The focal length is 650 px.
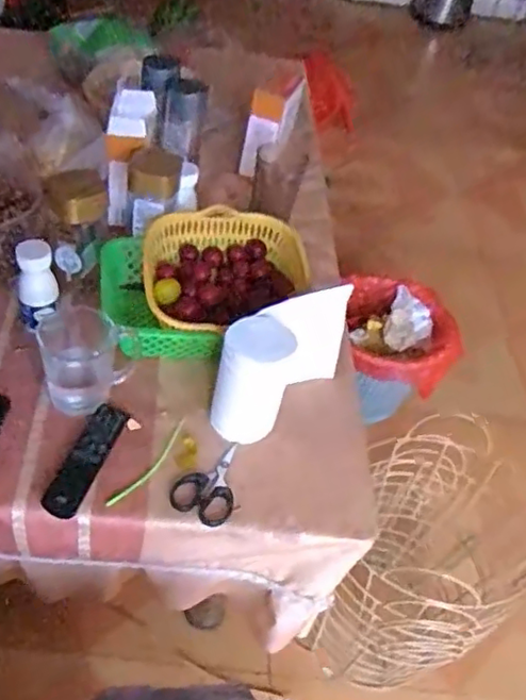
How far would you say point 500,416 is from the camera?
1408 mm

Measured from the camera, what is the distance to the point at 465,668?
106.5cm

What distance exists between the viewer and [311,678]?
3.117 ft

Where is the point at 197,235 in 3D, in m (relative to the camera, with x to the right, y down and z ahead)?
(-0.089, -0.144, 0.868)

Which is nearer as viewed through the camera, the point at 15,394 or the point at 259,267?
the point at 15,394

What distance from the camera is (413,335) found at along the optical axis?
128.5 centimetres

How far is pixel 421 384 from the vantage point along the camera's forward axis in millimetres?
1259

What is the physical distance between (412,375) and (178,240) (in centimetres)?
53.7

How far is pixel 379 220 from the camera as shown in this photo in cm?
199.5

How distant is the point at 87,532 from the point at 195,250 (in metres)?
0.404

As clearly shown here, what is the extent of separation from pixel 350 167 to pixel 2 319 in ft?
4.939

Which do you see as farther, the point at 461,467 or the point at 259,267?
the point at 461,467

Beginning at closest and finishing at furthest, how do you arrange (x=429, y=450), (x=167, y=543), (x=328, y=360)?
(x=167, y=543) < (x=328, y=360) < (x=429, y=450)

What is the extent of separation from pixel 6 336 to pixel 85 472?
0.741 ft

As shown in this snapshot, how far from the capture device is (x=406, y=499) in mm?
1024

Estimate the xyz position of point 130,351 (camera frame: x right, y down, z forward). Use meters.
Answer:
(-0.157, 0.003, 0.758)

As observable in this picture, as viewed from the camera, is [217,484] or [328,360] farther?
[328,360]

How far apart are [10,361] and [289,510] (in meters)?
0.368

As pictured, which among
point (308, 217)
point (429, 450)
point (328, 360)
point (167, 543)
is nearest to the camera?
point (167, 543)

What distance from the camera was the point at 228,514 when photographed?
0.651m

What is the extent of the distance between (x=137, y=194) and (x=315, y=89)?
172.0 centimetres

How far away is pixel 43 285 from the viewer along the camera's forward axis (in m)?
0.752

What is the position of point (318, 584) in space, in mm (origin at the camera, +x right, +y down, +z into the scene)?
(60, 253, 685)
